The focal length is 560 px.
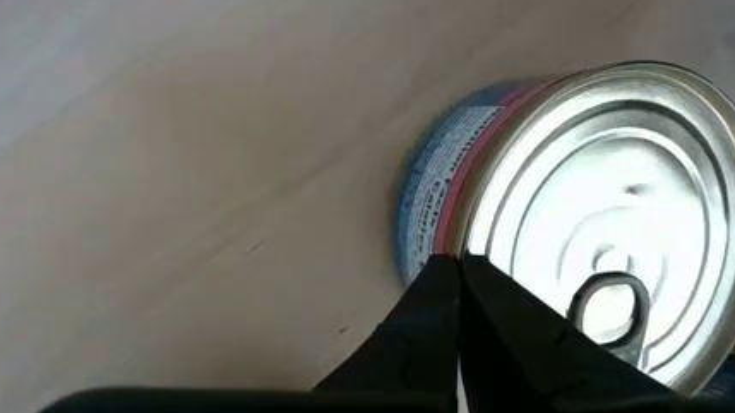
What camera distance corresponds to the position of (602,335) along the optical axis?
0.422 ft

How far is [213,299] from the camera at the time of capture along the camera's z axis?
0.446 feet

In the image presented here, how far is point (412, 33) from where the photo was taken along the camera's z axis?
0.460 feet

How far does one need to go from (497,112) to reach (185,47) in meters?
0.072

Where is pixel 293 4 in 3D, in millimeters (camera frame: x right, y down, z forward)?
(-17, -48, 130)

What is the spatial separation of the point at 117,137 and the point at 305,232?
0.158 feet

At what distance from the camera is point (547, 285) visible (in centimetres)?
12.6

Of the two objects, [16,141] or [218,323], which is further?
[218,323]

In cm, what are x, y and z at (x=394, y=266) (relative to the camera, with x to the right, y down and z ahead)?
(0.8, 1.6, 15.0)

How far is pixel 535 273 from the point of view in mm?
125

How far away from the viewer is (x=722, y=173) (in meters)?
0.128

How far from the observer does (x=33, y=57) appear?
0.115 m

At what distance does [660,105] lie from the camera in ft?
0.395

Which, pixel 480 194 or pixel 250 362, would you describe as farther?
pixel 250 362

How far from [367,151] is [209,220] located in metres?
0.042

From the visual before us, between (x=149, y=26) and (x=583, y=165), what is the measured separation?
0.328 feet

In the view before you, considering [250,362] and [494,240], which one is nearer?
[494,240]

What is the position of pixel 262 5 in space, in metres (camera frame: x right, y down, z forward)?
(-0.024, -0.047, 0.127)

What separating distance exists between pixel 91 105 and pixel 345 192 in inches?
2.39

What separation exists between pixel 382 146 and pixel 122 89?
6.2 cm

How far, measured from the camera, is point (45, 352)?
0.414 feet
